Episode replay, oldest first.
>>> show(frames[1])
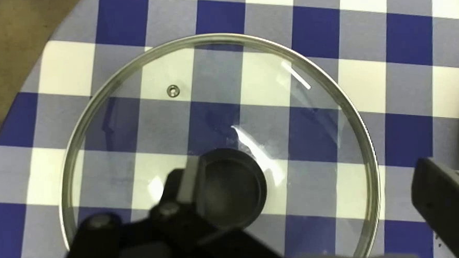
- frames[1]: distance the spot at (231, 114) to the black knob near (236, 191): 0.078 m
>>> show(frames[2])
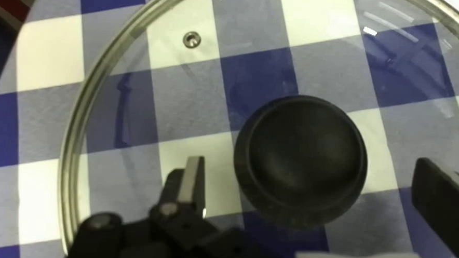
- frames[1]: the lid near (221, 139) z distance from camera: 0.305 m
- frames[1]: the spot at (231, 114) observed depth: 0.307 m
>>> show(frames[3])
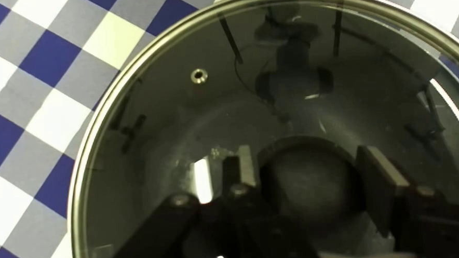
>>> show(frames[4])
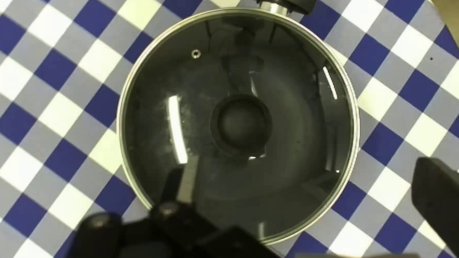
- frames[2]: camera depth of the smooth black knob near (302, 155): 0.151 m
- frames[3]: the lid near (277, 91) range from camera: 0.223 m
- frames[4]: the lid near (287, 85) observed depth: 0.470 m
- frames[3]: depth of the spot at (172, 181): 0.215 m
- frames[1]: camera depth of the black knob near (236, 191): 0.250 m
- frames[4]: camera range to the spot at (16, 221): 0.490 m
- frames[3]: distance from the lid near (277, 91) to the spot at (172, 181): 0.080 m
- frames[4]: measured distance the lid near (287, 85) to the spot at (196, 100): 0.114 m
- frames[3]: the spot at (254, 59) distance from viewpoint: 0.229 m
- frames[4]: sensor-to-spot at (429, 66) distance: 0.509 m
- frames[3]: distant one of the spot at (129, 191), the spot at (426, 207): The spot at (129, 191)
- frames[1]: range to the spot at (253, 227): 0.299 m
